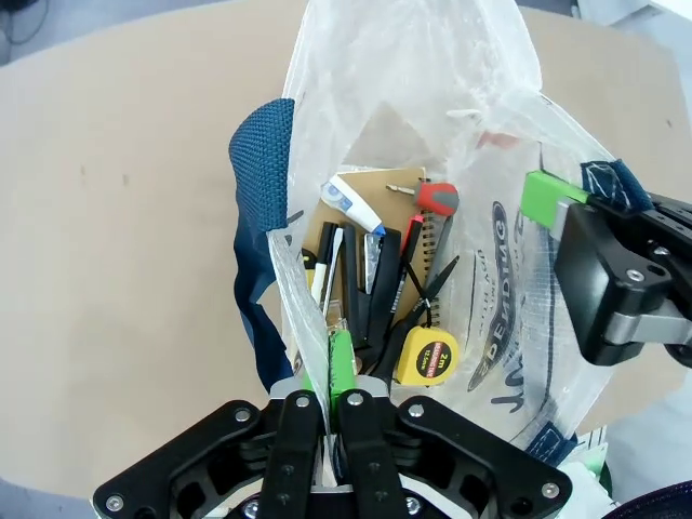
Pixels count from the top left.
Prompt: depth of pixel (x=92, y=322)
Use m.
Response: 0.375 metres.

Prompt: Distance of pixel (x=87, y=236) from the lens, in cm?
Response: Roughly 36.2 centimetres.

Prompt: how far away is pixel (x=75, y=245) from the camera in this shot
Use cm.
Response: The camera is 36.2 centimetres from pixel (x=75, y=245).

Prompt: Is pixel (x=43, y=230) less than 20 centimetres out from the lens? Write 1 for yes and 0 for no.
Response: 0

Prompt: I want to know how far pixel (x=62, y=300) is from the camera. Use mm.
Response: Maybe 367 millimetres.

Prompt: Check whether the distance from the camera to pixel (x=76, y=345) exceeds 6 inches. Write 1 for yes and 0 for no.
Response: 1

